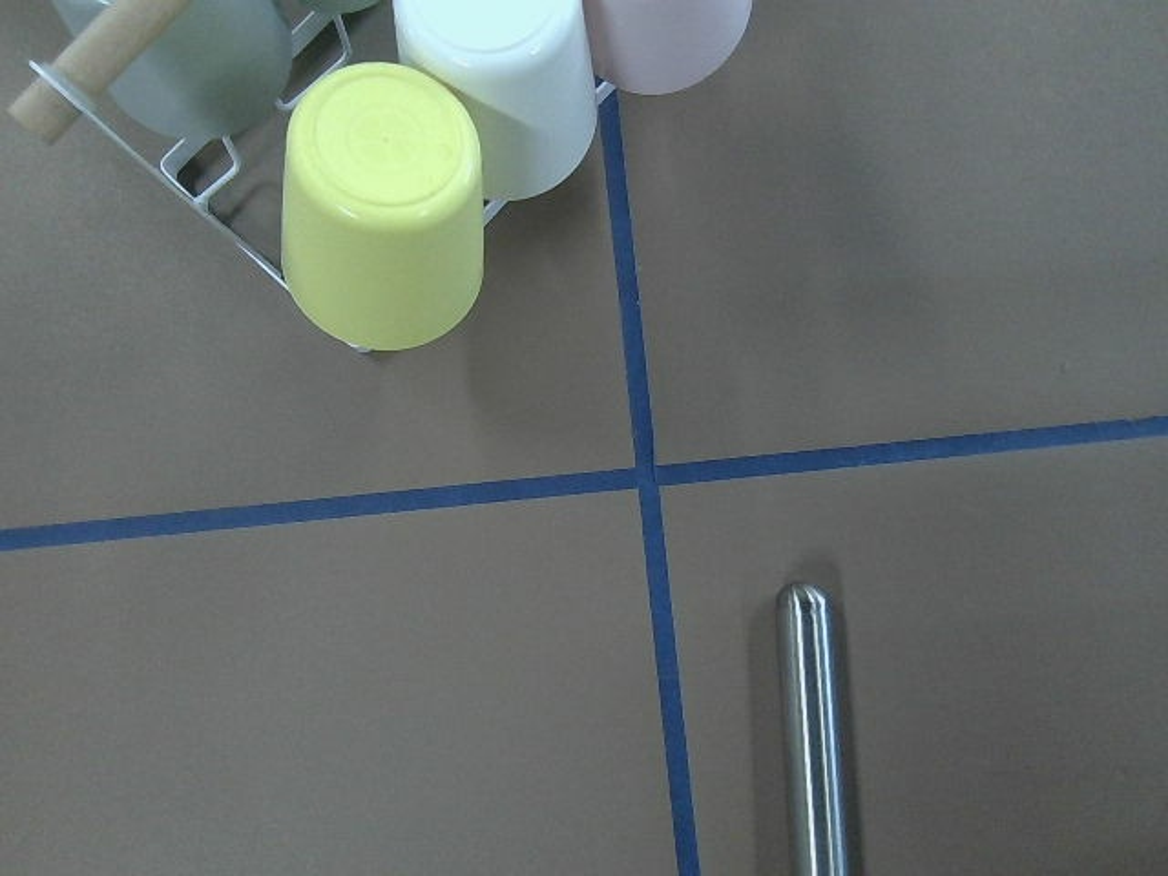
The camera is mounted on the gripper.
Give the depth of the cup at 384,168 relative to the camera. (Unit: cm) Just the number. 25.1
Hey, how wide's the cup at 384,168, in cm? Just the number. 6.1
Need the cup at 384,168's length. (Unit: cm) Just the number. 9.7
